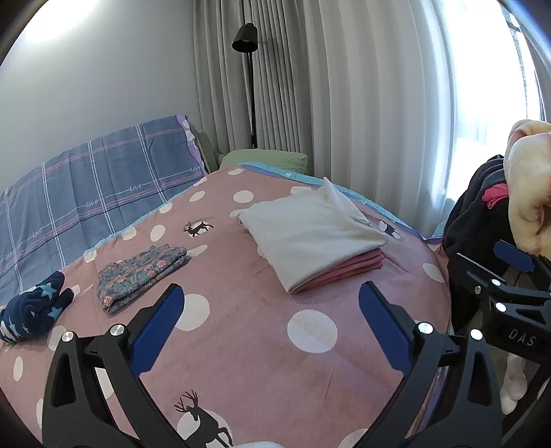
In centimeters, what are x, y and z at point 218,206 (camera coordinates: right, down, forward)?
(-18.2, -5.8, 68.8)

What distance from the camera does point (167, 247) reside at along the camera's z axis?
18.99 inches

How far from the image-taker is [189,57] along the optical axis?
45.04 inches

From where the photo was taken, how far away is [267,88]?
980 millimetres

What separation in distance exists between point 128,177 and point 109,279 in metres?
0.74

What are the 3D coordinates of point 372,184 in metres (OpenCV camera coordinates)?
(0.501, -0.199, 0.983)

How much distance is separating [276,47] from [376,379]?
126.3 cm

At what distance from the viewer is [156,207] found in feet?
3.06

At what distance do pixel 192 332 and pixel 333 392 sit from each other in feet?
0.68

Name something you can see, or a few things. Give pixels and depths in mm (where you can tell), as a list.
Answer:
- pink dotted bedspread (241, 327): 268 mm
- folded white garment (310, 238): 354 mm
- green pillow (265, 159): 982 mm
- floor lamp (246, 38)
- folded floral garment (138, 272): 357 mm
- blue plaid cover (86, 193)

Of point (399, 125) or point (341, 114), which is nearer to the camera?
point (399, 125)

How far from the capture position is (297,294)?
1.025 ft

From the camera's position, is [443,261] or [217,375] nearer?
[217,375]

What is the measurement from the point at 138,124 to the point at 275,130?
811mm

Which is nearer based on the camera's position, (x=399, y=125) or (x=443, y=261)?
(x=443, y=261)

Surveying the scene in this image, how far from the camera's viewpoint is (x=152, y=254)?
0.45 meters

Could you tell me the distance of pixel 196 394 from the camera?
0.18 meters

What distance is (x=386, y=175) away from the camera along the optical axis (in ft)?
2.97
